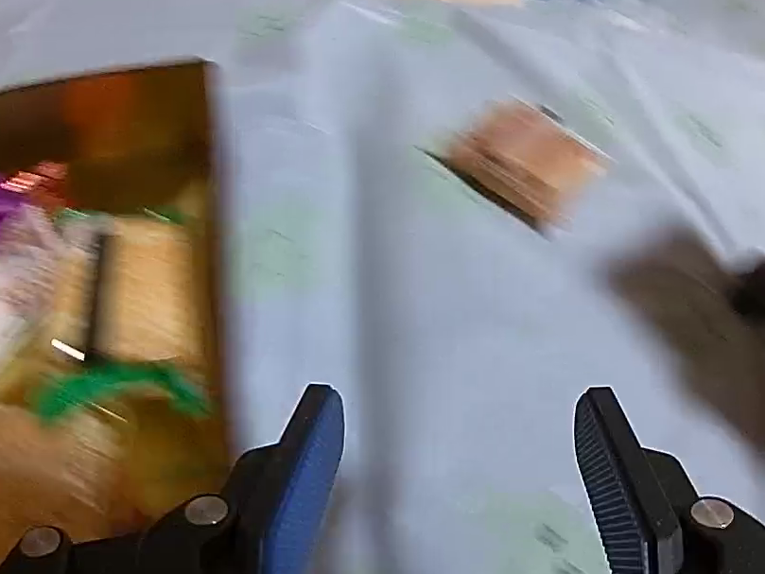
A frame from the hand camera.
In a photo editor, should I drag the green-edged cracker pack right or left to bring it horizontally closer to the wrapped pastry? Right
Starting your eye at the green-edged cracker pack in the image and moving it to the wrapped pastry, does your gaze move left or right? Right
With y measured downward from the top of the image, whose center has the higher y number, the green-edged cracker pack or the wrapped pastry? The green-edged cracker pack
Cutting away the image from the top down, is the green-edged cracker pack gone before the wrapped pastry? No
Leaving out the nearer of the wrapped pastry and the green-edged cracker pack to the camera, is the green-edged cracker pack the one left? No
